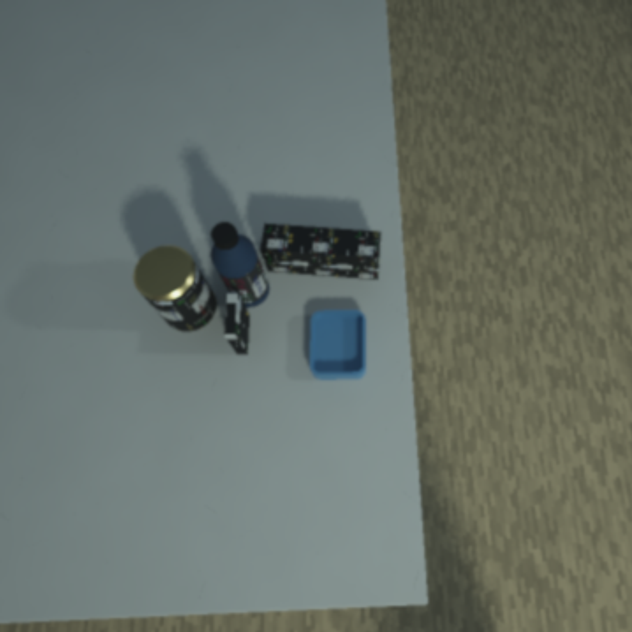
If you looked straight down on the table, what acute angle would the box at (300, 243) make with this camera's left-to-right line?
7°
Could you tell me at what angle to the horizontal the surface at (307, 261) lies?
89°
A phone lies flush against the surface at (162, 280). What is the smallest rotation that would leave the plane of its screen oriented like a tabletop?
0°
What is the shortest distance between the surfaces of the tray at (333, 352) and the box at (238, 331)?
0.084m
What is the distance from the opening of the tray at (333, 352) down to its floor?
0.017m
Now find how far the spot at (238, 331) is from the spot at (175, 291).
0.089m
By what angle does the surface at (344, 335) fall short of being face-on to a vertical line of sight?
0°
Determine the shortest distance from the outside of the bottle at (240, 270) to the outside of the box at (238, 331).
0.012m
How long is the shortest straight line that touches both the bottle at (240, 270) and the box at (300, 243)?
0.008m
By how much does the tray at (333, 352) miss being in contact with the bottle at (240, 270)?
0.074m
